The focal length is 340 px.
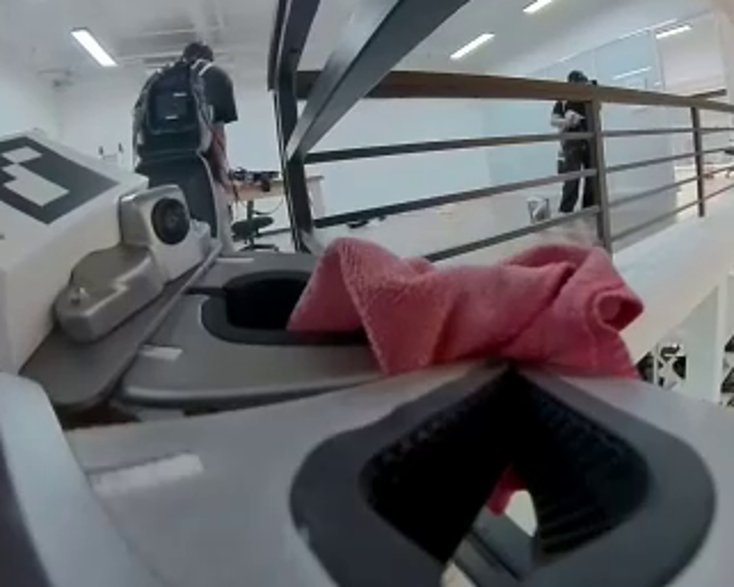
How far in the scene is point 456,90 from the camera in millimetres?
924

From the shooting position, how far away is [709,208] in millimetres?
1683

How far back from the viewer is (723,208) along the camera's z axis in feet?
5.391

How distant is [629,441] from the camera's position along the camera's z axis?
0.267 ft

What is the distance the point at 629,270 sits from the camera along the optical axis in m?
1.216

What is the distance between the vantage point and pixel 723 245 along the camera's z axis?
4.417ft

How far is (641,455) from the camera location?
0.254 feet

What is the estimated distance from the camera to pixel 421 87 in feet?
2.959
